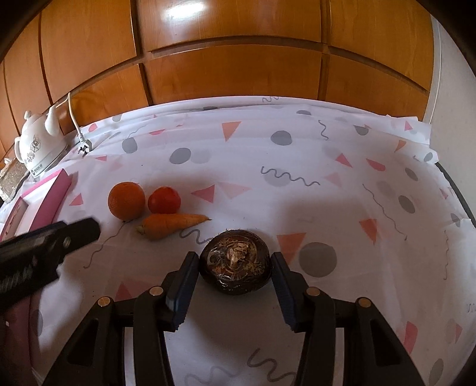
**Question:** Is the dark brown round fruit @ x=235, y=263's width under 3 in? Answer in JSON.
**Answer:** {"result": true}

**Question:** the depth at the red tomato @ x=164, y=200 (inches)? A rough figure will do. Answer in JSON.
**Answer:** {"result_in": 6}

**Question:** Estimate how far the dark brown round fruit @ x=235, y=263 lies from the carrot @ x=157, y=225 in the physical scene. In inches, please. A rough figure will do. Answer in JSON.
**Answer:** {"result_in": 3}

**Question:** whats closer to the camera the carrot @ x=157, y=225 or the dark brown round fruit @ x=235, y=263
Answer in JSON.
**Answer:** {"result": "dark brown round fruit"}

